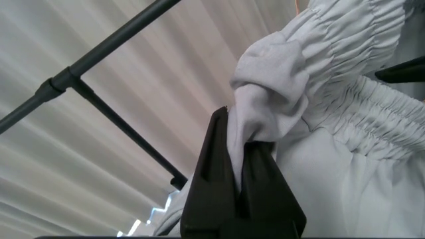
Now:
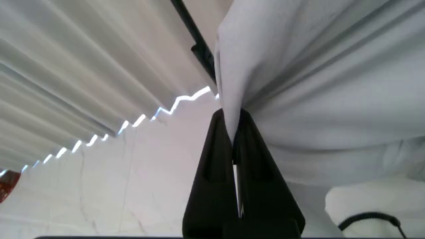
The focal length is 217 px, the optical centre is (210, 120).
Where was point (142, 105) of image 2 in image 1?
[136, 211]
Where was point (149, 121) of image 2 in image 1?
[144, 226]
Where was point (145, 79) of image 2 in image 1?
[136, 186]
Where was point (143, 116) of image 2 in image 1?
[138, 222]
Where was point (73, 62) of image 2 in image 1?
[67, 184]
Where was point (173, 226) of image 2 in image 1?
out of view
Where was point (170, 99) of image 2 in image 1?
[163, 196]
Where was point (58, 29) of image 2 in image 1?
[56, 159]
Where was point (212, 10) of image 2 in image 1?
[189, 120]
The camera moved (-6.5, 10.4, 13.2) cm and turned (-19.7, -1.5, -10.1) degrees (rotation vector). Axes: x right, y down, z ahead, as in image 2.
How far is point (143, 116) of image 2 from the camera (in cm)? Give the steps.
Same point in image 1: (138, 222)
Lens distortion: small
Without the rotation = (138, 222) rotated by (19.7, 1.5, 10.1) degrees = (141, 129)
Shift in y = 129 - 116 = 13 px
Pixels from centre = 129 - 120 = 9 px
Depth = (focal length * move down - pixels from centre * move ahead) / shift = (217 * 10.4 - 9 * 13.2) / 13 = (2256.8 - 118.8) / 13 = 2138 / 13 = 164.5 cm
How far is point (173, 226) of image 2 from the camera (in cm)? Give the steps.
Same point in image 1: out of view, so can't triangulate
Estimated depth ≈ 111.3 cm
